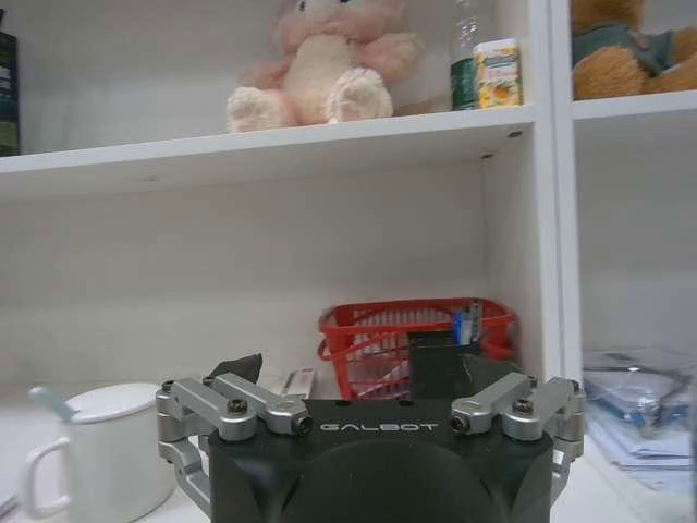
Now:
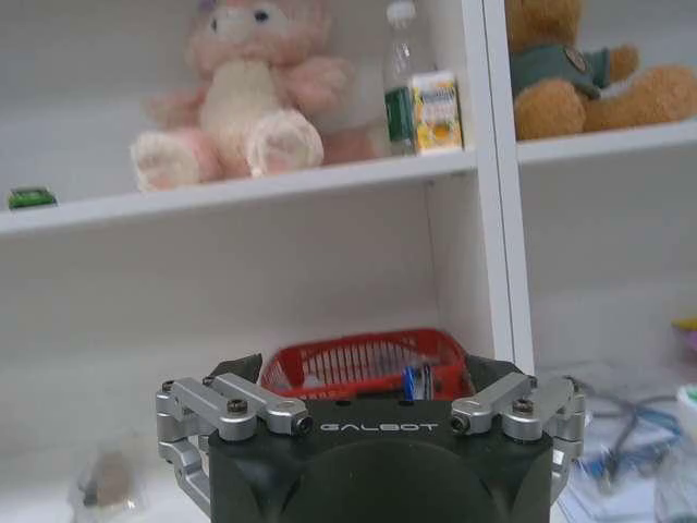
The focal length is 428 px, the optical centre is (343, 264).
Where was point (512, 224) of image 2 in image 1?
[564, 176]
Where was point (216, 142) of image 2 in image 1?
[297, 103]
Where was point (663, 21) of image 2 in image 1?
out of view
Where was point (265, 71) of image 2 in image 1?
[343, 45]
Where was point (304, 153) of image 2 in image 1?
[376, 106]
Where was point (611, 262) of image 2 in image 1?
[668, 247]
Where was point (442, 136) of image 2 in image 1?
[502, 98]
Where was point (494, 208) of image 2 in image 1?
[548, 160]
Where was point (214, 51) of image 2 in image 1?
[300, 28]
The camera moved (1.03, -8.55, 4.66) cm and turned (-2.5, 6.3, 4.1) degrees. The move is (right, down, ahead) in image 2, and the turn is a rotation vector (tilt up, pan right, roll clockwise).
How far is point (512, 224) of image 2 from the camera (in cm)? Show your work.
Match in image 1: (564, 176)
Lens distortion: small
Without the rotation = (564, 176) rotated by (2.5, -6.3, -4.1) degrees = (502, 148)
Shift in y = 148 - 224 = -76 px
Pixels from centre = 148 - 264 = -116 px
Depth = (focal length · move down - pixels from centre · move ahead) / shift = (428 · (-8.55) - (-116) · 4.66) / (-76) = (-3659.4 - (-540.56)) / (-76) = -3118.84 / (-76) = 41.0 cm
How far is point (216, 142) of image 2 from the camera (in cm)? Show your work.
Match in image 1: (297, 103)
Lens distortion: small
Without the rotation = (297, 103) rotated by (2.5, -6.3, -4.1) degrees = (235, 83)
Shift in y = 83 - 142 = -59 px
Pixels from centre = 83 - 264 = -181 px
Depth = (focal length · move down - pixels from centre · move ahead) / shift = (428 · (-8.55) - (-181) · 4.66) / (-59) = (-3659.4 - (-843.46)) / (-59) = -2815.94 / (-59) = 47.7 cm
